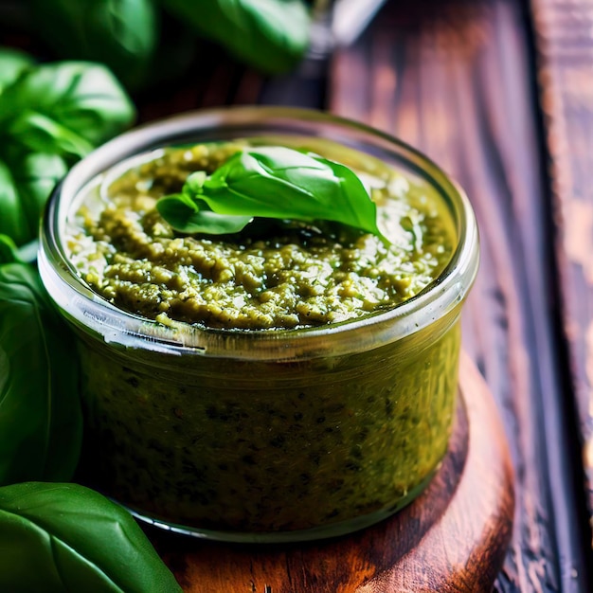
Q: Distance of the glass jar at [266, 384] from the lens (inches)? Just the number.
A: 11
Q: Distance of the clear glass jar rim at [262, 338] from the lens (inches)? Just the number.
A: 11
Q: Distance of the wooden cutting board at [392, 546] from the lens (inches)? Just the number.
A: 13
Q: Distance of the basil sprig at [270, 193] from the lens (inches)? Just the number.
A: 12
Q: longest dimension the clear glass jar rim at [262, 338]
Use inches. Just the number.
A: 4
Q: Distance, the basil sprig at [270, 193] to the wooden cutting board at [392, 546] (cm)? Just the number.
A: 9
